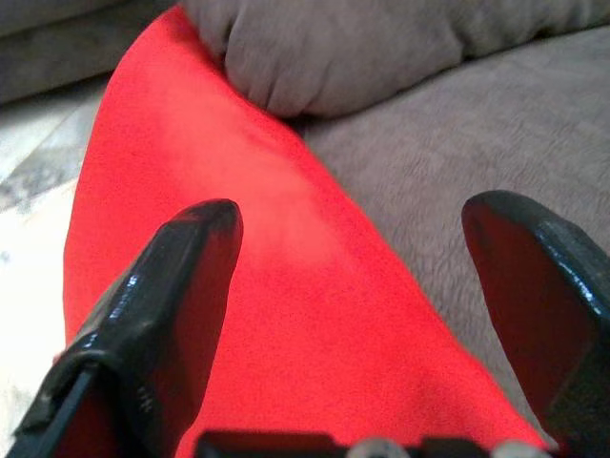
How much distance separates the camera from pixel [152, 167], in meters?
It's roughly 0.229 meters from the lens.

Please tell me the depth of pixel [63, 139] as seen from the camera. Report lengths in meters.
0.818 meters.

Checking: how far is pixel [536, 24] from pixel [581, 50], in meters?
Around 0.037 meters.

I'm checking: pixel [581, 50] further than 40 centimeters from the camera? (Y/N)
N

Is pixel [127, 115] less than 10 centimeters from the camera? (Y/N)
N

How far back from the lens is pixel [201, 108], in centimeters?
Pixel [201, 108] sits about 22.5 centimeters away.

